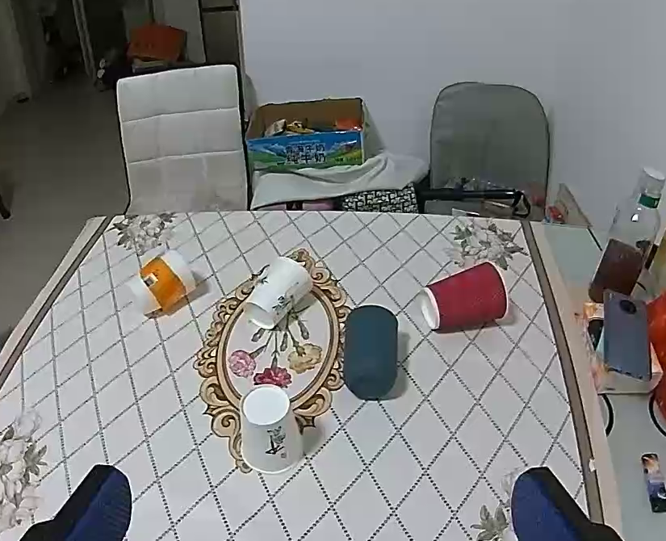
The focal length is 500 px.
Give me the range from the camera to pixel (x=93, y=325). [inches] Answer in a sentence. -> Judging by eye, pixel (x=93, y=325) is 27.1 inches from the camera.
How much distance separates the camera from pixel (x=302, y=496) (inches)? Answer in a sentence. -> The depth at pixel (x=302, y=496) is 20.5 inches.
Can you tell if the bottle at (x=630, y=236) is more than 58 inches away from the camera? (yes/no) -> No
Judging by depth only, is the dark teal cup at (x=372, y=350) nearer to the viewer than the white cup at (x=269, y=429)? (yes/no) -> No
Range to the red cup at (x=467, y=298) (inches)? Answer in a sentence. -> The distance between the lens and the red cup at (x=467, y=298) is 27.5 inches.
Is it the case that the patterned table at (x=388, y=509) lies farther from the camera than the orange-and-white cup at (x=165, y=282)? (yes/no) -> No
